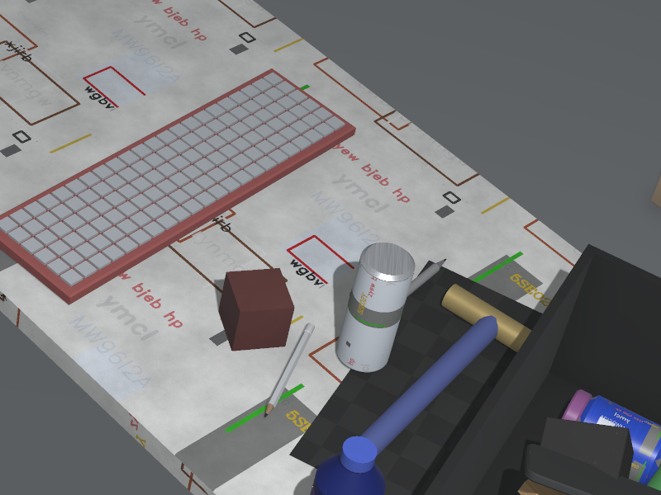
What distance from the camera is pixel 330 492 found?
1.657 metres

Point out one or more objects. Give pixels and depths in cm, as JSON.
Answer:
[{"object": "keyboard", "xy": [168, 184], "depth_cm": 203.2}, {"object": "block", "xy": [255, 309], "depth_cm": 186.6}]

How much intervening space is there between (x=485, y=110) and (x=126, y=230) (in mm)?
1754

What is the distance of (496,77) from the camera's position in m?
3.716

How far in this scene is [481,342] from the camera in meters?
1.937

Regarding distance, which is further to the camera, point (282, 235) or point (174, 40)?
point (174, 40)

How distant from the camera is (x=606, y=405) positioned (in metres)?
1.843

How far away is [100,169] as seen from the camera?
2030 millimetres

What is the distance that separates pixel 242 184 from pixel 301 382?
0.270 metres

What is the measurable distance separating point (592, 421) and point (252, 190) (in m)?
0.460

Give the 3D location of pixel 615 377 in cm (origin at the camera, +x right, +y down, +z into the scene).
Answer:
(28.2, 12.8, 191.3)

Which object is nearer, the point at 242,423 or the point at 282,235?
the point at 242,423

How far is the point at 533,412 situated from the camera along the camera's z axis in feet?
6.252

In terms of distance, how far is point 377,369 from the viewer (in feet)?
6.250

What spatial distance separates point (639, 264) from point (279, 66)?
1318 mm

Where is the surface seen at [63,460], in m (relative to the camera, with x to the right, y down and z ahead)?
(-0.391, 0.312, 2.834)

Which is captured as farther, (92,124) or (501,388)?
(92,124)

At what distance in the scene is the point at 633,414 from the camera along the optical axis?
1844 mm
